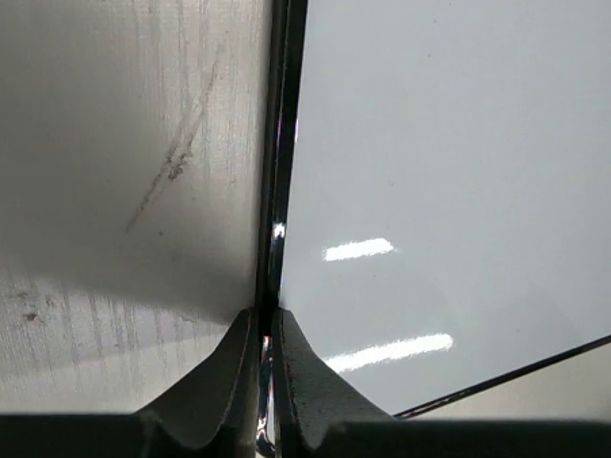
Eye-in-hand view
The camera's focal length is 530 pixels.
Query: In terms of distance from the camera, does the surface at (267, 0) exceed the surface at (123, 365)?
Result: no
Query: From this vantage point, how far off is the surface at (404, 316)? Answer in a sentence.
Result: Along the camera's viewing axis, the surface at (404, 316) is 17.4 cm out.
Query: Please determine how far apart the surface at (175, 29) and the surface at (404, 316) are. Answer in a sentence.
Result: Measured point to point, the surface at (175, 29) and the surface at (404, 316) are 11.5 cm apart.
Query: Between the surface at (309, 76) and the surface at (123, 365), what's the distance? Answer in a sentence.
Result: Measured point to point, the surface at (309, 76) and the surface at (123, 365) are 8.5 cm apart.
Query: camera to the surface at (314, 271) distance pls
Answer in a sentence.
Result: The camera depth at the surface at (314, 271) is 14.3 cm.
